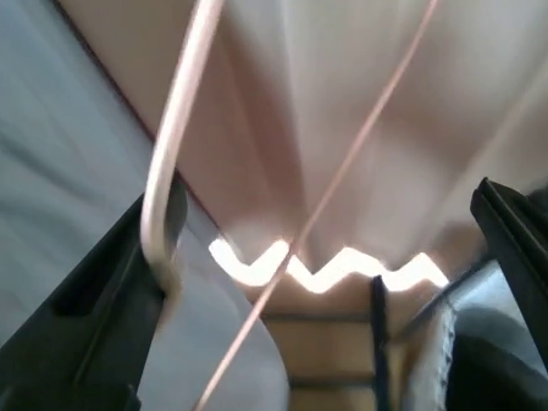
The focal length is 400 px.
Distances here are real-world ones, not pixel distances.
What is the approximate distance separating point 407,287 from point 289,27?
81.6cm

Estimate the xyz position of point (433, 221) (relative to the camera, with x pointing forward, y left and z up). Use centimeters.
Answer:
(69.3, -28.9, -2.9)

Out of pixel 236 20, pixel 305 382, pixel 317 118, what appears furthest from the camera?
pixel 305 382

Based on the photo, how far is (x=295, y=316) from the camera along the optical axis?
983mm

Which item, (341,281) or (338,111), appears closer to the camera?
(338,111)

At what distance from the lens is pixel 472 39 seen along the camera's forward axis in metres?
0.33

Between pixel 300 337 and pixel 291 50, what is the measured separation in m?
0.77

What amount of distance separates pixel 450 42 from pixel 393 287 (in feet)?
2.50

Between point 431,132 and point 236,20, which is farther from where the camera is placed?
point 431,132

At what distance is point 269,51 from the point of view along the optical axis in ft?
1.18

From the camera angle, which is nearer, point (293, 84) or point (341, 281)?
point (293, 84)

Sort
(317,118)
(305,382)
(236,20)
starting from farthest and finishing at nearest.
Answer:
(305,382) → (317,118) → (236,20)

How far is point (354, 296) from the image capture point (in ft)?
3.24

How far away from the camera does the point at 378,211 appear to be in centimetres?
65.7

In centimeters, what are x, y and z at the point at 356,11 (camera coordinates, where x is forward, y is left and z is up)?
(31.4, -6.7, 15.6)

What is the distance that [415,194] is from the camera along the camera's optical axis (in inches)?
23.60

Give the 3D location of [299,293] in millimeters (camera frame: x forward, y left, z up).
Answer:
(1004, -67, -224)

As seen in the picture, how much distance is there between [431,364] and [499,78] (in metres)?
0.42

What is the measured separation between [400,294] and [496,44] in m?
0.76

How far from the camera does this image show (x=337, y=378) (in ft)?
3.02

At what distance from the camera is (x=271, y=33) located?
34.0 cm

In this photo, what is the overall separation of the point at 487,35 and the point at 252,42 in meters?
0.20

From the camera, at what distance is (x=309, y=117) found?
0.45 metres
